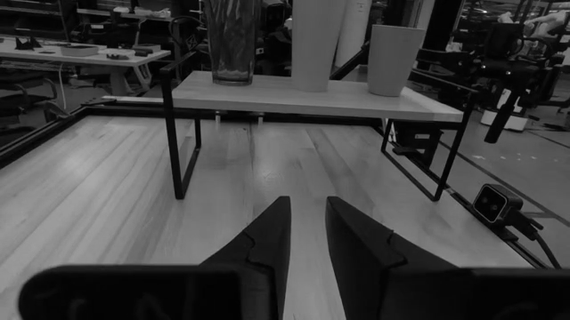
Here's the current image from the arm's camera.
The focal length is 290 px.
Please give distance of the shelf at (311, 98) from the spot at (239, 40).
14.3cm

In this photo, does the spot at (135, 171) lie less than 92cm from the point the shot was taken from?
yes

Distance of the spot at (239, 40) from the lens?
43.5cm

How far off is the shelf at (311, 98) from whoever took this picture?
41.6cm

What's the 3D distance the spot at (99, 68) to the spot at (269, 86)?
220.1cm

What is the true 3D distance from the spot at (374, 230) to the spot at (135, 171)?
48.1cm

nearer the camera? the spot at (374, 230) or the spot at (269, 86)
the spot at (374, 230)

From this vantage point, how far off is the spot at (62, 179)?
42.9cm

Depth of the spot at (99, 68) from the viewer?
209.9cm

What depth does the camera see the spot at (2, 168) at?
44.5cm

